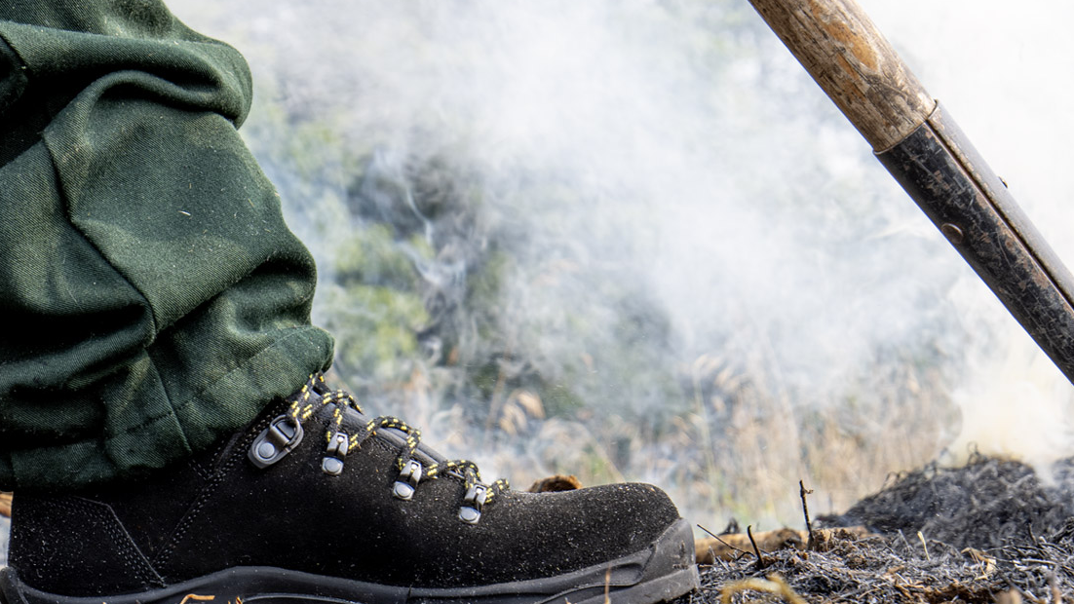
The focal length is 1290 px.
Operator: Tell me the distance from the viewpoint to the boot lace.
Robot: 544 mm
Operator: camera to the black hiking boot distance pls
Robot: 529 mm
